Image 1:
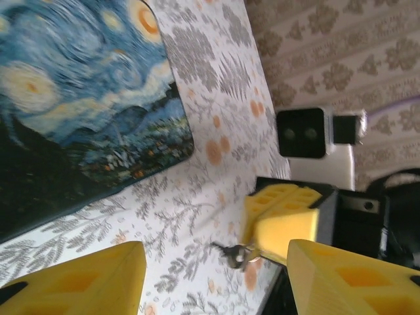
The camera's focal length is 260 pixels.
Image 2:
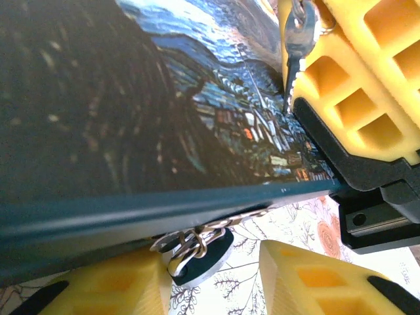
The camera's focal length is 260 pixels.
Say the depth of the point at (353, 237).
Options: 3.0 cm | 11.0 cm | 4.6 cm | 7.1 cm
11.0 cm

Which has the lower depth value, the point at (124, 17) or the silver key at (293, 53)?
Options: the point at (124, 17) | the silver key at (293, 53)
the point at (124, 17)

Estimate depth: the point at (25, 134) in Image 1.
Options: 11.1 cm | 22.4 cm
11.1 cm

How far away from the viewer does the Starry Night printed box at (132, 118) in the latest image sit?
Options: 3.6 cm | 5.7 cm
3.6 cm

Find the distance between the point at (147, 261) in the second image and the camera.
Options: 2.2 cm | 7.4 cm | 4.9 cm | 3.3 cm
7.4 cm

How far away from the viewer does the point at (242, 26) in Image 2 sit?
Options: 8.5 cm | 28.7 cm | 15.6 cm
8.5 cm

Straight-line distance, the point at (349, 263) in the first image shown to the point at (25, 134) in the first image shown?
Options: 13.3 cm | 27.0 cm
13.3 cm

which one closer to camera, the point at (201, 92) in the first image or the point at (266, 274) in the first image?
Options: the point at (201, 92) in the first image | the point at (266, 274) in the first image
the point at (201, 92) in the first image

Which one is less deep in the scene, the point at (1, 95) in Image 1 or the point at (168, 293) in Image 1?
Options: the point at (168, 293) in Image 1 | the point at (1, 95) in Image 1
the point at (1, 95) in Image 1

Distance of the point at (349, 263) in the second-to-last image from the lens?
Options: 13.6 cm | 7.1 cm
7.1 cm

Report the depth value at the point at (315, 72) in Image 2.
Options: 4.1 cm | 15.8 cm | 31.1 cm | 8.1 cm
8.1 cm

